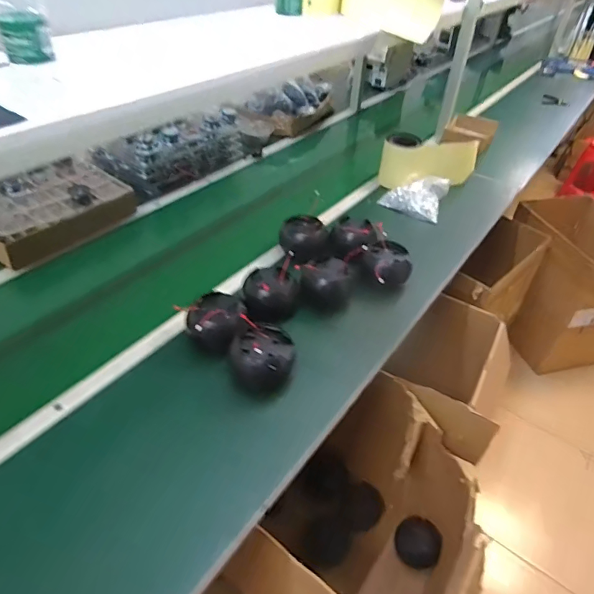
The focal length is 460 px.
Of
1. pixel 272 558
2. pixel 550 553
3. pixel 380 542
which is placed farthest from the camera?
pixel 550 553

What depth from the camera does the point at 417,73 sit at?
8.357 ft

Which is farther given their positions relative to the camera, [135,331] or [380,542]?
[380,542]

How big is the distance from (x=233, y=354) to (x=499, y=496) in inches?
51.00

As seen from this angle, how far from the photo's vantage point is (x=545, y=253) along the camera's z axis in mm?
1715

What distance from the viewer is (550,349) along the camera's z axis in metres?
1.793

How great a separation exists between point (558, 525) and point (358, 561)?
75.9cm

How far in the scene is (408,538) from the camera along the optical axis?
4.448 ft

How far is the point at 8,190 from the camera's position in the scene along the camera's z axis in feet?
4.238

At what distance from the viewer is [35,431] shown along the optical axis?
2.819 ft

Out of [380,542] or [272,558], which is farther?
[380,542]

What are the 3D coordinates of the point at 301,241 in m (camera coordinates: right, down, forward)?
(0.013, -0.149, 1.221)

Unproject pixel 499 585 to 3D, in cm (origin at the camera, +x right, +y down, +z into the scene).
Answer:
(56.4, 79.8, 131.8)

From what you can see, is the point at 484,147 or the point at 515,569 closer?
the point at 515,569

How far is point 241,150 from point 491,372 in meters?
1.150

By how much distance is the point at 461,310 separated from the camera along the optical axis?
147.3cm

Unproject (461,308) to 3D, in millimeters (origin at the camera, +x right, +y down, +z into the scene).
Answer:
(527, 36, 1469)

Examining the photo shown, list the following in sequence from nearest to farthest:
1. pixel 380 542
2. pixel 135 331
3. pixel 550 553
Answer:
1. pixel 135 331
2. pixel 380 542
3. pixel 550 553

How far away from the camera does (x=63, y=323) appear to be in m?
1.107

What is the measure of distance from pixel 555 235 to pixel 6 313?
1785mm

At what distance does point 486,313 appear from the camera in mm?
1447

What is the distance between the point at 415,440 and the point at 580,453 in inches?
36.73

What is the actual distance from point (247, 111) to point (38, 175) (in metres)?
0.788
